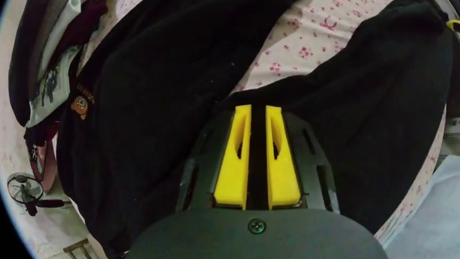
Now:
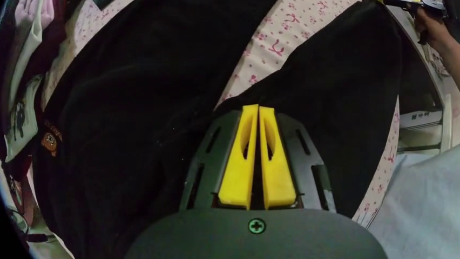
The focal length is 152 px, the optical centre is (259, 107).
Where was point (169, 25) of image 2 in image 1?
out of view
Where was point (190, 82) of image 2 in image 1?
[238, 47]
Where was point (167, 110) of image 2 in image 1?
[212, 72]
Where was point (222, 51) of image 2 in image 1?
[273, 19]
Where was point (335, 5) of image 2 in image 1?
out of view
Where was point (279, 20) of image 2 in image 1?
out of view
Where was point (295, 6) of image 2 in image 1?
out of view
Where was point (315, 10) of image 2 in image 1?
out of view
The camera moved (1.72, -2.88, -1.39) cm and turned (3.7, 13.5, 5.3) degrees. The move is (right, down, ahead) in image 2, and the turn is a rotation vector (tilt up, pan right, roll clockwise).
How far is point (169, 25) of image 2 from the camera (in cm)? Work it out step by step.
In image 1: out of view, so can't triangulate
Estimated depth ≈ 21.2 cm
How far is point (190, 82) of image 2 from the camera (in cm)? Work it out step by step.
In image 1: (238, 47)
Lens distortion: small
With the camera's turn undone = (238, 47) rotated by (-3.7, -13.5, -5.3) degrees = (195, 58)
Disparity in y = 58 − 82 = -24 px
Pixels from centre = 58 − 107 = -49 px
Depth = (focal length × move down − pixels from centre × move ahead) / disparity = (152 × (-2.88) − (-49) × (-1.39)) / (-24) = (-437.76 − 68.11) / (-24) = -505.87 / (-24) = 21.1 cm
